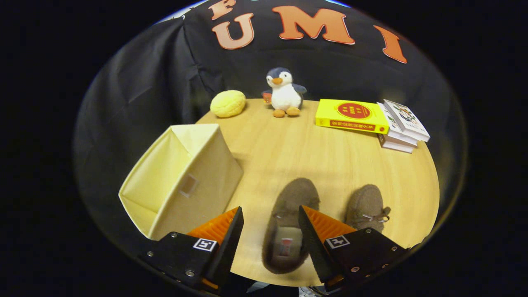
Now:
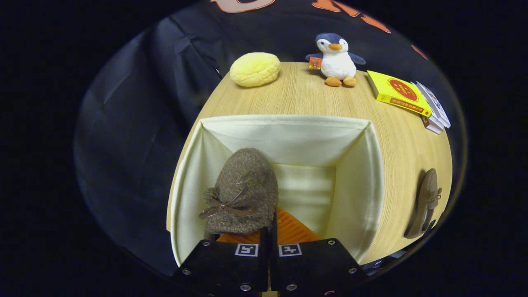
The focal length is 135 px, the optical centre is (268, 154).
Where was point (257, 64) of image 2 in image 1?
[224, 100]
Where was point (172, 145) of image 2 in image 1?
hidden
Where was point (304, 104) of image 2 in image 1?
[246, 130]
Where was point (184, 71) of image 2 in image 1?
[190, 97]
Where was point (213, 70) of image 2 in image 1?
hidden
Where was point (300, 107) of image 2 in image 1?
[242, 132]
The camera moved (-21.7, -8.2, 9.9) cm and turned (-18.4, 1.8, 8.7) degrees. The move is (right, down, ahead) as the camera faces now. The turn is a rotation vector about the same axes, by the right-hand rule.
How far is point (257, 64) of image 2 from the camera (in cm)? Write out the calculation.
In image 1: (224, 100)
Lens distortion: too large to triangulate
Depth ≈ 30.8 cm
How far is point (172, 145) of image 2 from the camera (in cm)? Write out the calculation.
In image 1: hidden, so can't triangulate
Depth ≈ 63.7 cm
